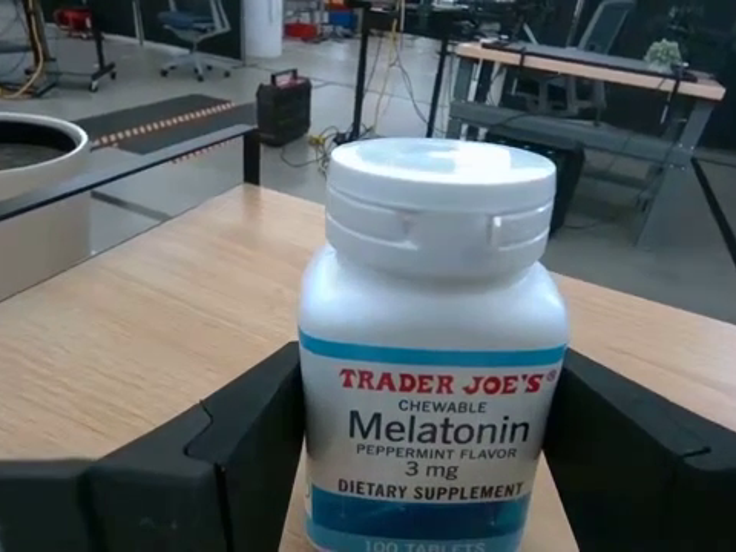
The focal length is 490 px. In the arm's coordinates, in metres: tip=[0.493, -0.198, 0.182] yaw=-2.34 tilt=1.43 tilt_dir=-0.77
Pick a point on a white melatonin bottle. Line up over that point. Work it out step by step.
White melatonin bottle: at (431, 338)
Spot straight below the gripper: (416, 363)
Error right in the image ~ 0.000 m
Error up in the image ~ -0.020 m (measured in the arm's xy plane; from this camera angle, the point appears above the landing spot)
Image right, in the arm's axes = (cos(yaw), sin(yaw)) = (cos(-2.34), sin(-2.34)) = (-0.696, -0.718)
Image up, in the arm's axes = (-sin(yaw), cos(yaw)) = (0.718, -0.696)
Move = error right * image right + error up * image up = 0.000 * (-0.696, -0.718) + (-0.020) * (0.718, -0.696) = (-0.014, 0.014) m
Goal = tip + move = (0.493, -0.198) + (-0.014, 0.014) = (0.479, -0.184) m
Distance to move = sqrt((-0.014)**2 + 0.014**2) = 0.01980 m
Lined up before moving (within 0.02 m)? 0.01980 < 0.02, so yes
